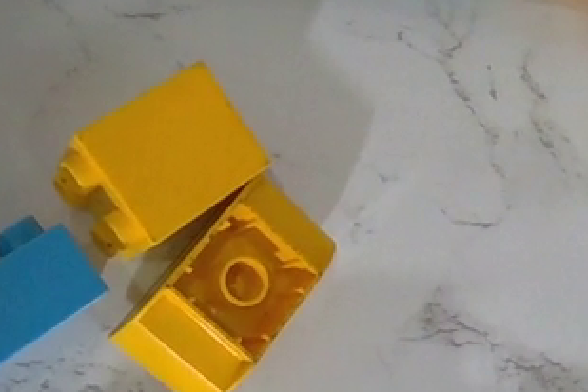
Identify the direction, left or right, in which the yellow lego near (x=172, y=153) must move to be horizontally centred in the picture.
A: left
B: right
B
Assess: is the yellow lego near (x=172, y=153) too wide for a finger spread of 0.01 meters?
A: Yes
B: No
A
